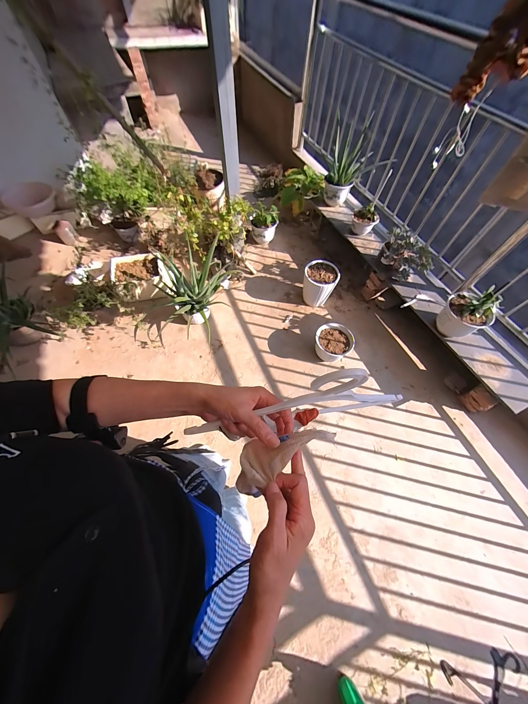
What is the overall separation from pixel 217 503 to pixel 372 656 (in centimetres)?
121.8

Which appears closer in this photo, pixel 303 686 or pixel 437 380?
pixel 303 686

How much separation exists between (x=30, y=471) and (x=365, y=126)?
2679 millimetres

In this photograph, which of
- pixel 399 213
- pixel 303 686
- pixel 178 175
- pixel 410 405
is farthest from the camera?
pixel 178 175

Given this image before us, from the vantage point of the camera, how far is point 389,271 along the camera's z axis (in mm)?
1647

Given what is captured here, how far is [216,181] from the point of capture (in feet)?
7.548

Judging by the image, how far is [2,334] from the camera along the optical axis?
1.593 m

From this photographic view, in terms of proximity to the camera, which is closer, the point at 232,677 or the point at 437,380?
the point at 232,677

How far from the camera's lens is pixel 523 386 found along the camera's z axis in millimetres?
1297

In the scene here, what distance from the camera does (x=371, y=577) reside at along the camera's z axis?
43.45 inches

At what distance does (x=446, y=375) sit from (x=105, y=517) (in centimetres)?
198.2

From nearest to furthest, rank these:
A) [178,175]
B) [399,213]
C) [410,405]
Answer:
1. [410,405]
2. [399,213]
3. [178,175]

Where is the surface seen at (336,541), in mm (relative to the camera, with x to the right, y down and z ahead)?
(338, 885, 1130)

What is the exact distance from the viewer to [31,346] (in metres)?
1.677

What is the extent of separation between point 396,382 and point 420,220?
119.8 cm

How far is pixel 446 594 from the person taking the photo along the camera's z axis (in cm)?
107.3

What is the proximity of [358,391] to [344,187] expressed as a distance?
5.201 feet

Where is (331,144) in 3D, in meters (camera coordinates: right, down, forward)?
(0.617, -1.883, 2.194)

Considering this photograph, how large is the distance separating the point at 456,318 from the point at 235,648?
5.049 feet

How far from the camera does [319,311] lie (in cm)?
184.7

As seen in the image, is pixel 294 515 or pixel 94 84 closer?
pixel 294 515

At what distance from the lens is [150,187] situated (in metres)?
2.201

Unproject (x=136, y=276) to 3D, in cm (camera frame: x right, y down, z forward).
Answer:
(-92.4, -54.6, 175.6)
